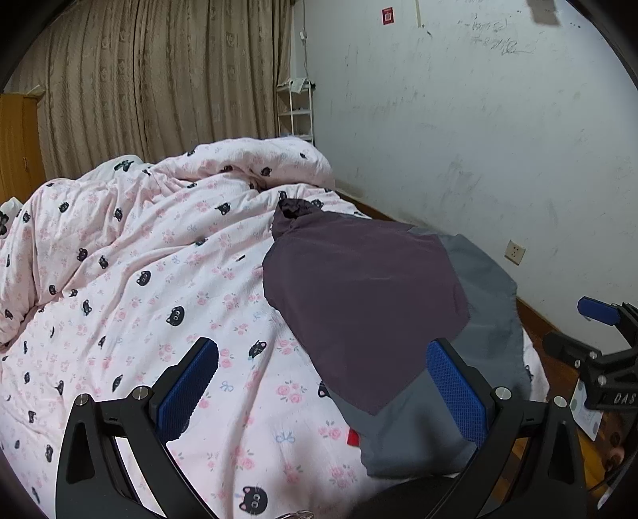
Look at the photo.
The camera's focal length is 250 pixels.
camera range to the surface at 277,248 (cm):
36
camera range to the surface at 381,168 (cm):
137
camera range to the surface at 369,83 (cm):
112
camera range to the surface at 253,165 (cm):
53
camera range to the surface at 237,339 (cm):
30
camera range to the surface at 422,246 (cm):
34
